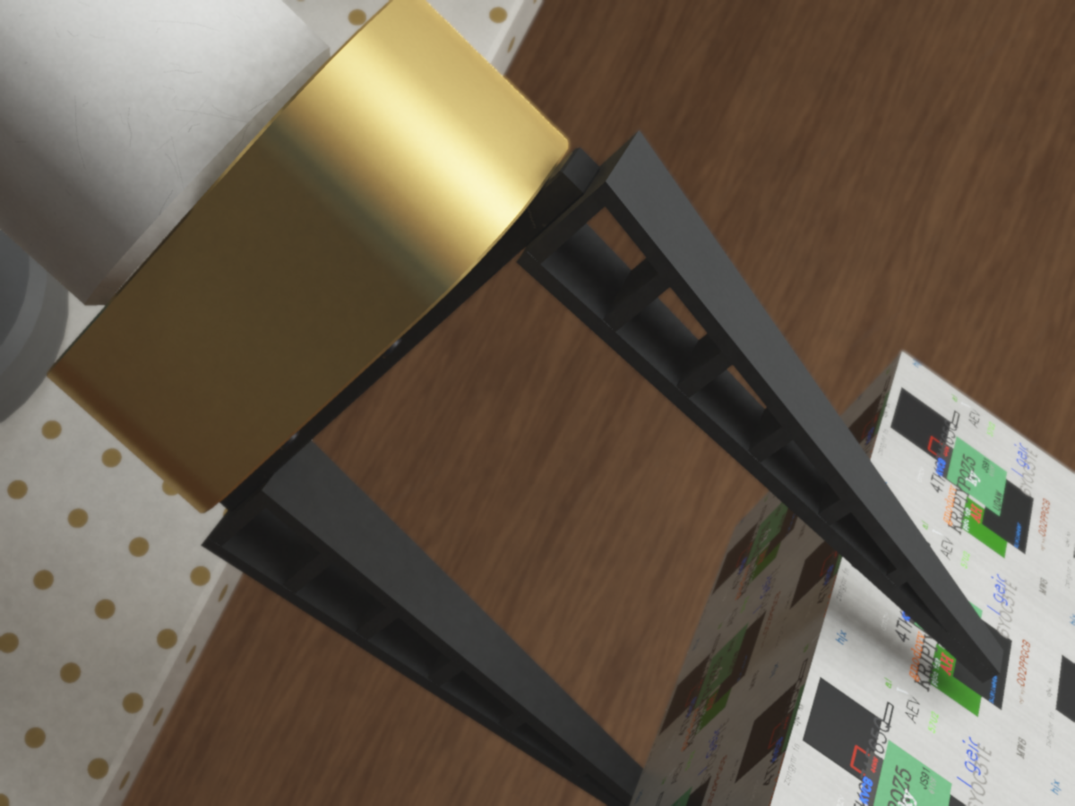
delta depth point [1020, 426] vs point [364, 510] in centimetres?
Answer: By about 111.1 centimetres.
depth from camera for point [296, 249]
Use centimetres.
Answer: 30.7 centimetres from the camera.
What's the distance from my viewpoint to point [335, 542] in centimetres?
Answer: The depth is 37.0 centimetres.
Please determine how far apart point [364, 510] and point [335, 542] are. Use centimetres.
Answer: Around 1.3 centimetres.
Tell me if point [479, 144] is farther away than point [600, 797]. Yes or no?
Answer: no
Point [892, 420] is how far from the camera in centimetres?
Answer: Its depth is about 40.2 centimetres.
